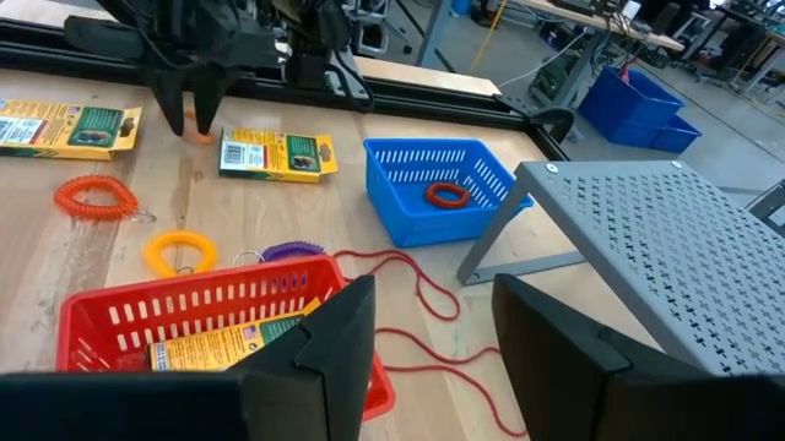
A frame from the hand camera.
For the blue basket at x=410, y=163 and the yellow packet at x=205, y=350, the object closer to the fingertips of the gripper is the yellow packet.
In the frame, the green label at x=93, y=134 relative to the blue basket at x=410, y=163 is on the left.
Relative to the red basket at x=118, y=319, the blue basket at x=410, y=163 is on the right in the image.
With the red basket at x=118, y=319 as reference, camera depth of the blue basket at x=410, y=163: farther.
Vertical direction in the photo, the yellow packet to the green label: up.
